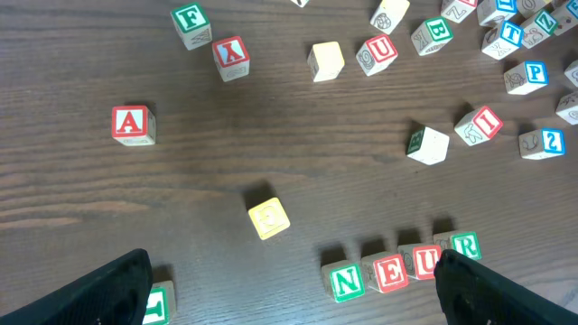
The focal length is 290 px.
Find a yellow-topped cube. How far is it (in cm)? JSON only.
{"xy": [326, 61], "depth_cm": 31.0}
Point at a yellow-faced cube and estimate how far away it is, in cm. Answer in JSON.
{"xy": [269, 219], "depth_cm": 27.0}
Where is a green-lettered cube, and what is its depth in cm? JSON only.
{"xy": [190, 17], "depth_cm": 29.5}
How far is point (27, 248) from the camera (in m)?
0.26
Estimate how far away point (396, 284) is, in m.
0.28
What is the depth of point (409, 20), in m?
0.38
